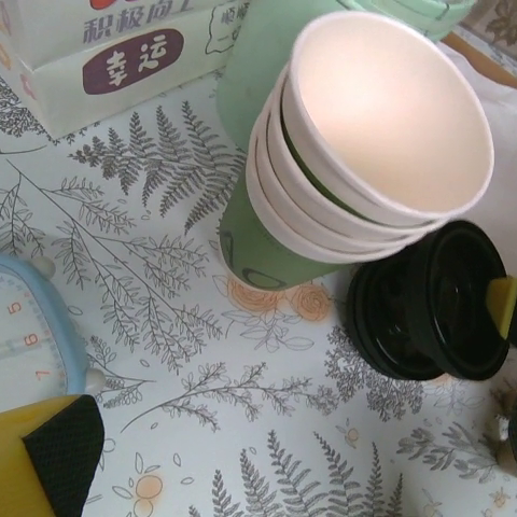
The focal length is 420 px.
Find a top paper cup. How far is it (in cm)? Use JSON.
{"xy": [385, 121], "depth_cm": 19.0}
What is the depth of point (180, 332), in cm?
24.8
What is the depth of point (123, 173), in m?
0.265
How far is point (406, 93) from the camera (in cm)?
18.0
